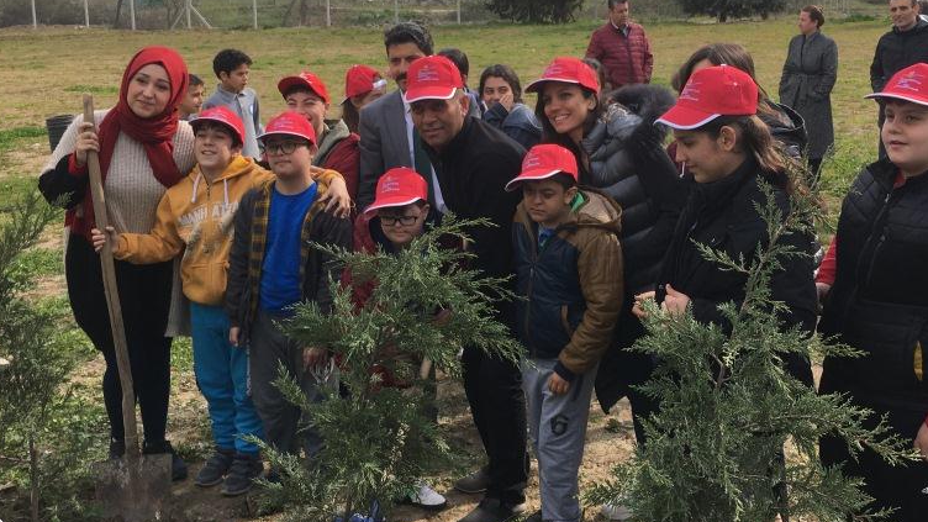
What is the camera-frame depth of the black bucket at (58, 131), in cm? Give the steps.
Opposite edges: (72, 114), (50, 150)
Real span across the line of sight ≈ 37.0 cm
Apparent span = √((72 - 50)² + (150 - 114)²) = 42 px
Focal length ≈ 940 px
Depth = focal length · real span / apparent span = 940 · 37.0 / 42 = 828.1 cm
